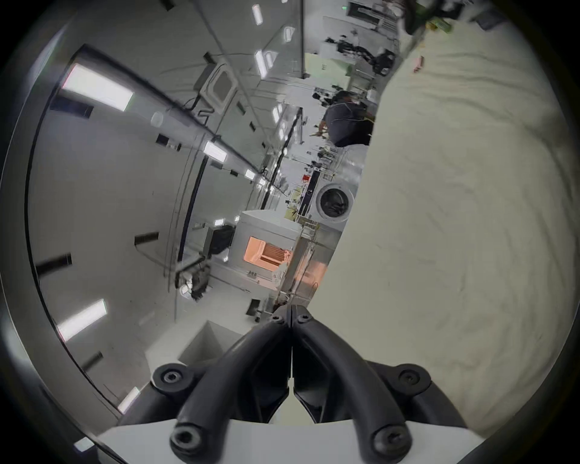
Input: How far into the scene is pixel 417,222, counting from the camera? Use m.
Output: 0.34m
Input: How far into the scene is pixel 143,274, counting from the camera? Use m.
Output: 4.45m
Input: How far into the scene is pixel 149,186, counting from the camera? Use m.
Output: 3.88m
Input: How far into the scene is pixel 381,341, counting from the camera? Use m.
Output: 0.30m
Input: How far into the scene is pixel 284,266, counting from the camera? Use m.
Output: 2.21m
